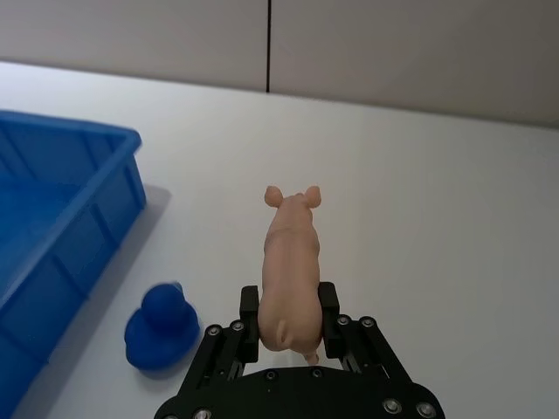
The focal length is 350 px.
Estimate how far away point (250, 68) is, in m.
0.464
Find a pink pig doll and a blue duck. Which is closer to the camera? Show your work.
Pink pig doll: at (290, 253), depth ≈ 17.0 cm
Blue duck: at (162, 327), depth ≈ 20.5 cm
Comparison: 17.0 < 20.5
Closer: pink pig doll
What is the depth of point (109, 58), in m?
0.487
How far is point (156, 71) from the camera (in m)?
0.489
